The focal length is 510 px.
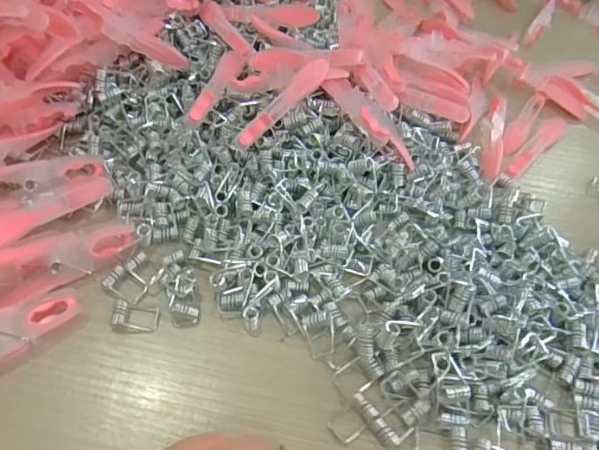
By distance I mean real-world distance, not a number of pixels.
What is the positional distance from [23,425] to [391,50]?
0.309m

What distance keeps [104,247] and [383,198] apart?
0.531 feet

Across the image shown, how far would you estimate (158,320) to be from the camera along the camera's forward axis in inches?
10.31

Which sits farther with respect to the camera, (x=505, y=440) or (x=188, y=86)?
(x=188, y=86)

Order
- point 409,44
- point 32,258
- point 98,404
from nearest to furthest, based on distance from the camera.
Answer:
point 98,404, point 32,258, point 409,44

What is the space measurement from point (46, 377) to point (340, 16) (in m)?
0.327

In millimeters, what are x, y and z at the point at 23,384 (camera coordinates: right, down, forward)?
(-130, 75, 238)

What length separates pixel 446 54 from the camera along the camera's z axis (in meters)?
0.368

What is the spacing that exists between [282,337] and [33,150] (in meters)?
0.192

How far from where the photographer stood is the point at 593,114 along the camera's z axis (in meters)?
0.377

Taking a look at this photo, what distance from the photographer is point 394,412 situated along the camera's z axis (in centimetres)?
24.6

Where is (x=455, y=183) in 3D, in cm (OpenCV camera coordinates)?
(9.7, -2.6, 32.3)

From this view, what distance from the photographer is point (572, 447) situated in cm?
23.8

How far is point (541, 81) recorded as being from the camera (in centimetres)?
38.2

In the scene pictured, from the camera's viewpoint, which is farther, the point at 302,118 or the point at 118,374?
the point at 302,118

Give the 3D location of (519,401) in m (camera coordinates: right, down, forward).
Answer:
(0.103, 0.083, 0.245)

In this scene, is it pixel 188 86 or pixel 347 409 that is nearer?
pixel 347 409

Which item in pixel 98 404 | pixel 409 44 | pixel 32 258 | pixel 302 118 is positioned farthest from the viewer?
pixel 409 44

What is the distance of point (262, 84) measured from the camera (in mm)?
322

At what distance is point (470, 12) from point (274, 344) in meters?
0.334

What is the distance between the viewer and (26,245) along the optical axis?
25.8 cm

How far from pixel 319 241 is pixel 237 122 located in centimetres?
9.1

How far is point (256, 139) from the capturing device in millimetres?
307
